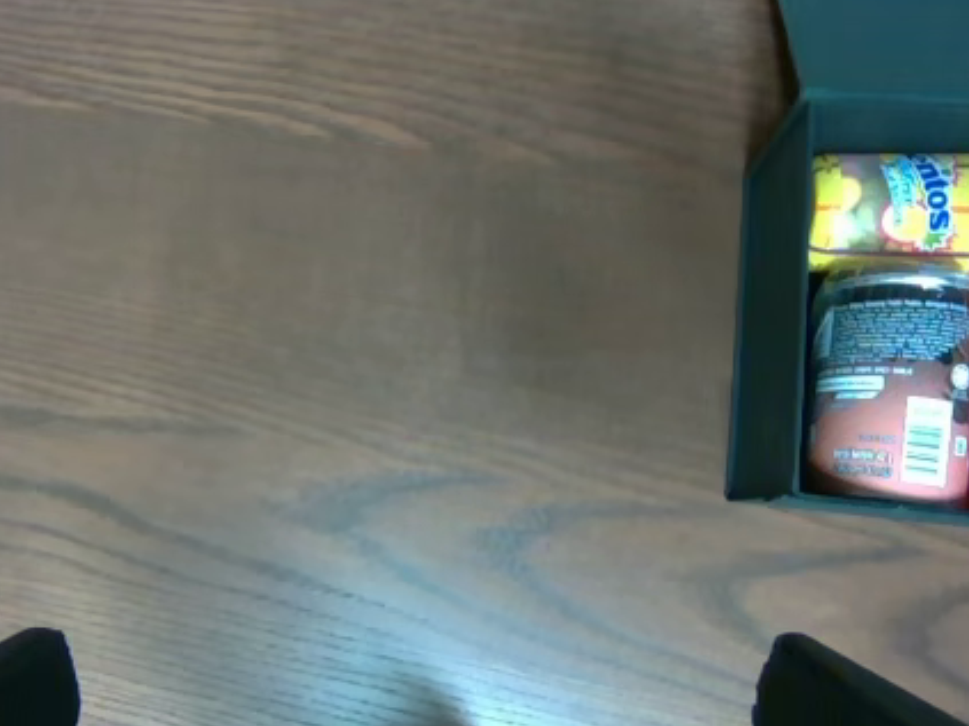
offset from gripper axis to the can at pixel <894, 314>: 216 mm right, 35 mm down.
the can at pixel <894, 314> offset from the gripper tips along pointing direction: 242 mm.
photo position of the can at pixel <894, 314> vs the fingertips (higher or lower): Higher.
